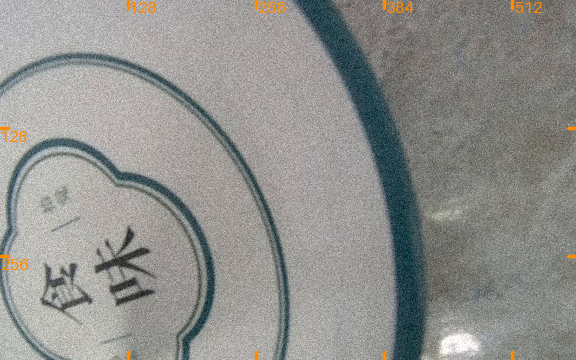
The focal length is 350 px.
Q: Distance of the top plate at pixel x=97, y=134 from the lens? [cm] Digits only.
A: 9.2
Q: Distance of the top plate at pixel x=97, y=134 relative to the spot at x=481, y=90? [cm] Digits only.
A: 10.5
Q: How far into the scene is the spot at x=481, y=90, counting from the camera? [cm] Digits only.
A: 10.0
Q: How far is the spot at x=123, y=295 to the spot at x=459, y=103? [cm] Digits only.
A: 10.9
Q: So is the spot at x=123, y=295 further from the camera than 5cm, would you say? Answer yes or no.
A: yes
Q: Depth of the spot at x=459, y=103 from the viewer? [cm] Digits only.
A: 10.1
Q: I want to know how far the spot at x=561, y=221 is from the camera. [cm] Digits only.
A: 10.2
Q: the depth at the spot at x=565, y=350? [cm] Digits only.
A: 10.7
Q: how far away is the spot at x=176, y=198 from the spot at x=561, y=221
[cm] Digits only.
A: 10.4
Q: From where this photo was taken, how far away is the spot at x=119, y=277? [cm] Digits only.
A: 9.8
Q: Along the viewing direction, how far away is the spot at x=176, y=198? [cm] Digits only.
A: 9.2
